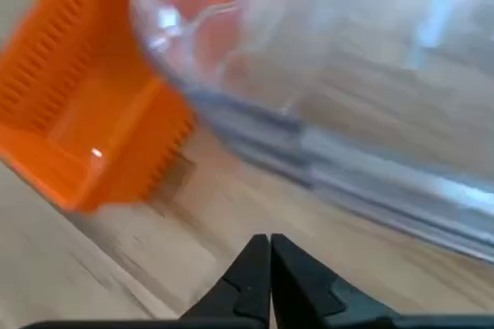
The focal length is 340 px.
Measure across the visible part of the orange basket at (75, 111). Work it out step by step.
True span ≈ 12.2 cm
Edge pixels: (11, 43), (170, 159)
Apparent span = sqrt((170 - 11)^2 + (159 - 43)^2) = 197 px
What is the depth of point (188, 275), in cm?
22.2
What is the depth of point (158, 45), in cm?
25.3
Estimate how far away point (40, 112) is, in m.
0.246
